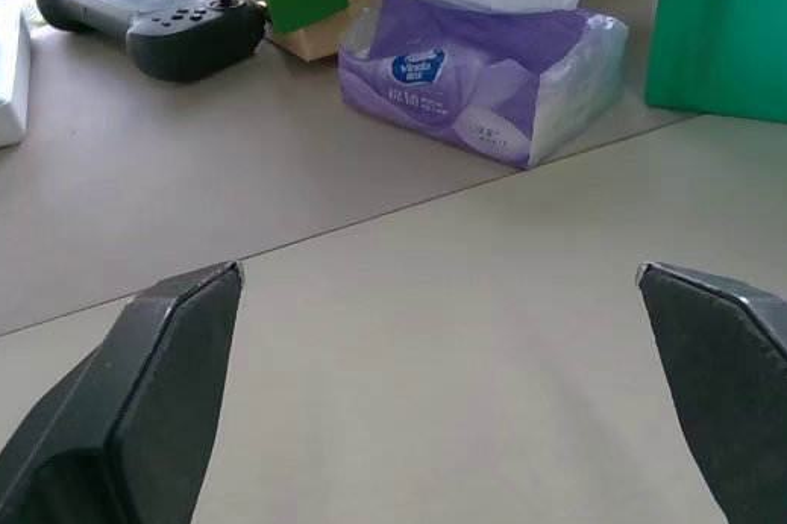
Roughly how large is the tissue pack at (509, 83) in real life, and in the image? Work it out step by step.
Actual size ≈ 15.0 cm
Edge pixels: (340, 63), (617, 96)
Size in the image = √((617 - 340)² + (96 - 63)²) = 279 px
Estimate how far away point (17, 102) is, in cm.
36.9
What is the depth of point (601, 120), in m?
0.311
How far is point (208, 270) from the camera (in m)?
0.099
